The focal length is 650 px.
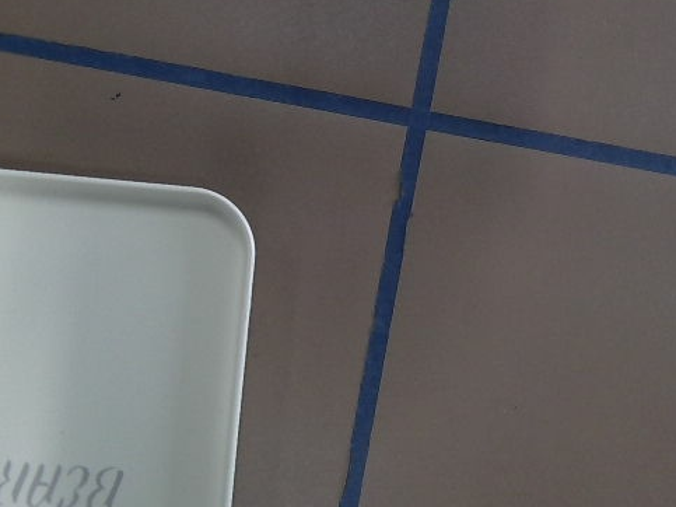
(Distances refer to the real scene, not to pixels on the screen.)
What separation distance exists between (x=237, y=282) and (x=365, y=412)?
0.321 feet

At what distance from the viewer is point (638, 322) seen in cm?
35.6

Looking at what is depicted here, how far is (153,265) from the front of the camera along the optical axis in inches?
13.35

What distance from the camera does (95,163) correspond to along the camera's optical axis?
339 millimetres

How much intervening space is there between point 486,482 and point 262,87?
0.799 feet

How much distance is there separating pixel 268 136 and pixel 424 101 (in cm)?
8.6

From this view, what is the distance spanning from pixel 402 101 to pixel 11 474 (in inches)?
11.22

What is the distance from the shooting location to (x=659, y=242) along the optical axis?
35.6cm

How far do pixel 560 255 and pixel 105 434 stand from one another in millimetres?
261

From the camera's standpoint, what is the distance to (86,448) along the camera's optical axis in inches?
13.33

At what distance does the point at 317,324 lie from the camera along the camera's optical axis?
13.59 inches

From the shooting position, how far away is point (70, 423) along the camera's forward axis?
0.34 meters

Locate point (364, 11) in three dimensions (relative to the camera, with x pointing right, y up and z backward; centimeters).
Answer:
(1.4, 13.0, -34.7)

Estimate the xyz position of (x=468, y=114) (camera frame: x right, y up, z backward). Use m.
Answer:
(0.070, 0.075, -0.350)

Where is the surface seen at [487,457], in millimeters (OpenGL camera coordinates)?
(81, -110, -352)

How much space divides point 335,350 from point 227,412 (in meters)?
0.07

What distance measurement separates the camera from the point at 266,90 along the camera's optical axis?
343 mm

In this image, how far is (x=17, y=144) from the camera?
0.34m
